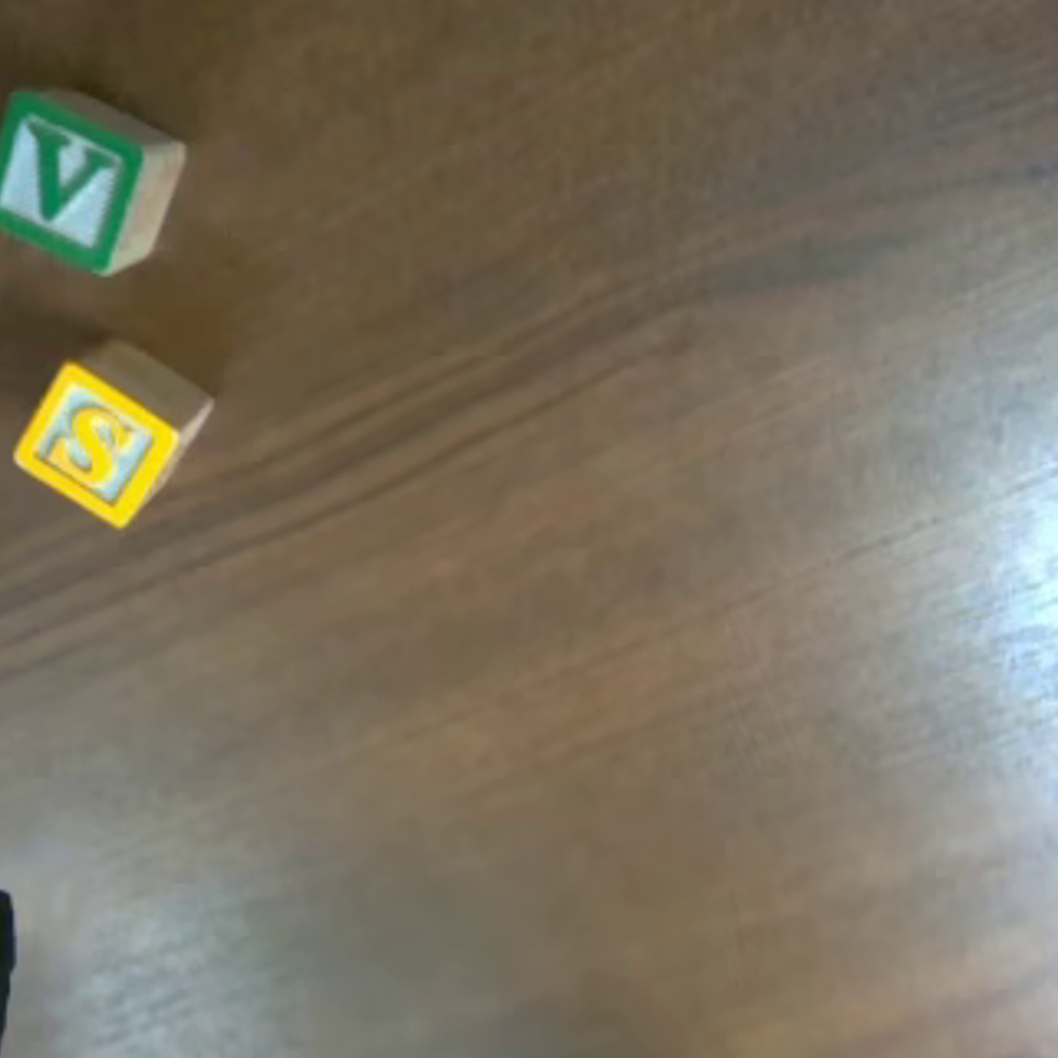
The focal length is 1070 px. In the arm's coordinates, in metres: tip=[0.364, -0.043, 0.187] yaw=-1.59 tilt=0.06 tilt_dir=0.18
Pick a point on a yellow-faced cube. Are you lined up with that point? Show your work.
Yellow-faced cube: at (123, 413)
Where the gripper would land: (517, 385)
Gap right in the image ≈ -0.092 m
Gap up in the image ≈ -0.001 m
Image right, in the arm's axes = (cos(yaw), sin(yaw)) = (cos(-1.59), sin(-1.59)) = (-0.019, -1.000)
Image up, in the arm's axes = (-sin(yaw), cos(yaw)) = (1.000, -0.019)
Move = gap right · image right + gap up · image up = -0.092 · (-0.019, -1.000) + (-0.001) · (1.000, -0.019) = (0.001, 0.092) m
Target = tip + move = (0.364, -0.043) + (0.001, 0.092) = (0.365, 0.049) m
Length of the move = √(0.001² + 0.092²) = 0.092 m
Lined up (within 0.02 m)? 0.092 ≥ 0.02, so no
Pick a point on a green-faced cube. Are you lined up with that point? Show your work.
Green-faced cube: at (87, 166)
Where the gripper would land: (517, 385)
Gap right in the image ≈ -0.093 m
Gap up in the image ≈ 0.054 m
Image right, in the arm's axes = (cos(yaw), sin(yaw)) = (cos(-1.59), sin(-1.59)) = (-0.019, -1.000)
Image up, in the arm's axes = (-sin(yaw), cos(yaw)) = (1.000, -0.019)
Move = gap right · image right + gap up · image up = -0.093 · (-0.019, -1.000) + 0.054 · (1.000, -0.019) = (0.056, 0.092) m
Target = tip + move = (0.364, -0.043) + (0.056, 0.092) = (0.420, 0.049) m
Length of the move = √(0.056² + 0.092²) = 0.108 m
Lined up (within 0.02 m)? 0.108 ≥ 0.02, so no
